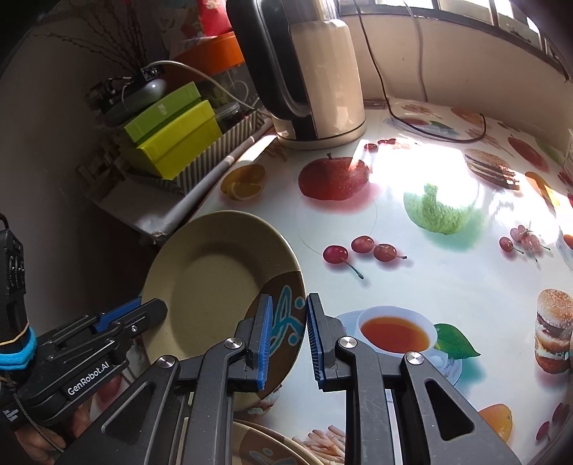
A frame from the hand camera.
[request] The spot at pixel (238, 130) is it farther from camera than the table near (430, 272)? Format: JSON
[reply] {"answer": true}
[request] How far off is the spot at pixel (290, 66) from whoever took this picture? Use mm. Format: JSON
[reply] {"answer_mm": 185}
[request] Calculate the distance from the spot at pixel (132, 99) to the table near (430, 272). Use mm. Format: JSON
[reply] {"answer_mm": 482}
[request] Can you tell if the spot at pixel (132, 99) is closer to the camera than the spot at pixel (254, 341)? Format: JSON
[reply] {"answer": false}
